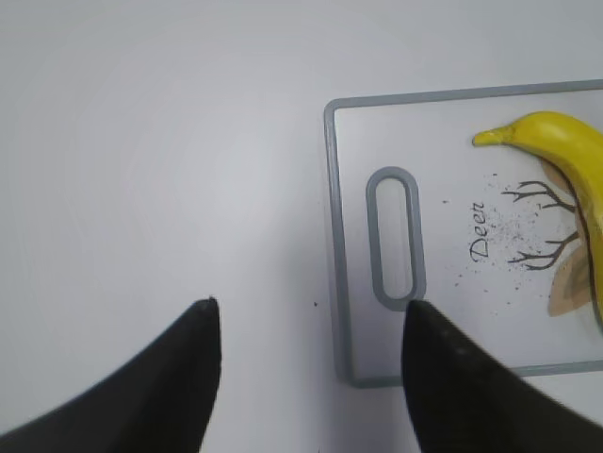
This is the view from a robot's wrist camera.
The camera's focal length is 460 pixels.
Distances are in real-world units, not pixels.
The straight-line distance between the point at (462, 435) and the point at (506, 45) is fourteen inches.
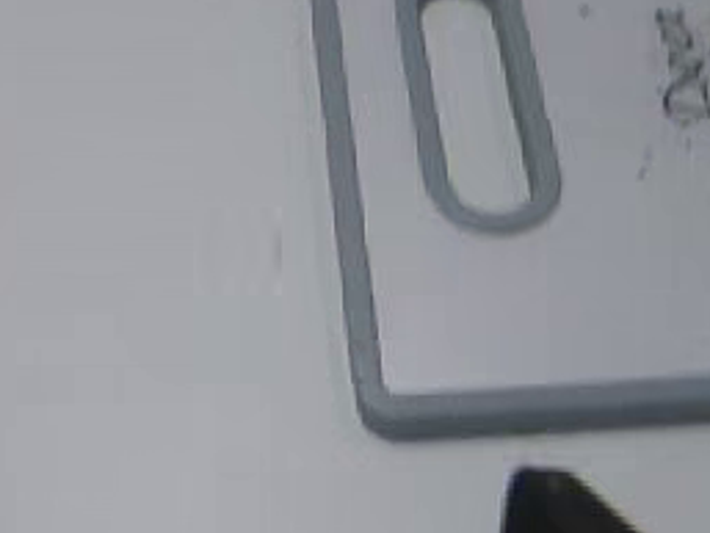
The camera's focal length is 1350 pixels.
The straight-line distance between the point at (658, 45) and the point at (20, 393) is nine inches.
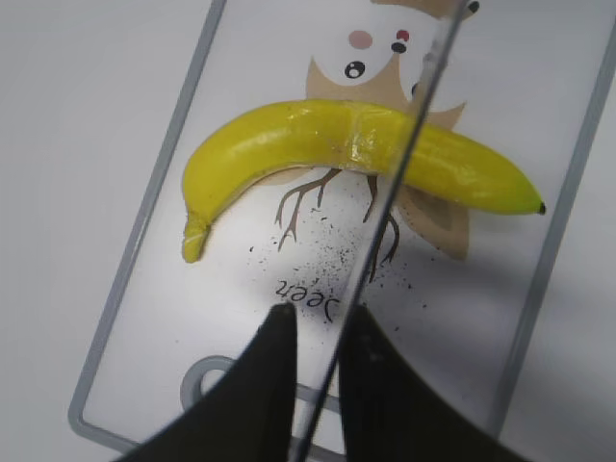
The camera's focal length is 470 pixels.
The straight-line distance between the point at (435, 261) and the point at (103, 268) is seven inches.
